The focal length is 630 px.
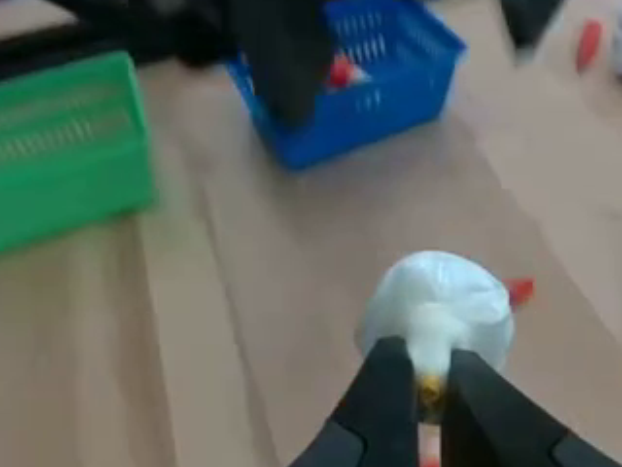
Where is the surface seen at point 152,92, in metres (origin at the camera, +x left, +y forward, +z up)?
(0.128, 0.540, 0.115)

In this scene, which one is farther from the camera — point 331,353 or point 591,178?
point 591,178

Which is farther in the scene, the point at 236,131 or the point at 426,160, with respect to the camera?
the point at 236,131

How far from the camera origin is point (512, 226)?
38.3 centimetres

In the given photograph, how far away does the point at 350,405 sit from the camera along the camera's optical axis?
0.258 feet

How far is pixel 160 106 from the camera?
525mm

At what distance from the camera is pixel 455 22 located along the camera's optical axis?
1.812 feet

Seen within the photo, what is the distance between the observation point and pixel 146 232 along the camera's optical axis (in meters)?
0.426

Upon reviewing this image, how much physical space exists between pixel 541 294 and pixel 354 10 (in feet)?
0.891

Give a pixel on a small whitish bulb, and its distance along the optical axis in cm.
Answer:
(434, 310), 11.0 cm

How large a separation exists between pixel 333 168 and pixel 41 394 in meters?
0.227

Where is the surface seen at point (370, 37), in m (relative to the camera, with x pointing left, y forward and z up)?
(-0.048, 0.505, 0.154)

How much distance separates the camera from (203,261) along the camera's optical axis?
1.315 feet

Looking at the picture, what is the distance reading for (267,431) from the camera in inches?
12.43

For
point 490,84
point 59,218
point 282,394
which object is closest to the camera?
point 282,394

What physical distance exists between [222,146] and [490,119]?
0.648 feet

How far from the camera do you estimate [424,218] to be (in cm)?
39.8

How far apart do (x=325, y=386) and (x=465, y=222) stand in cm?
14.0
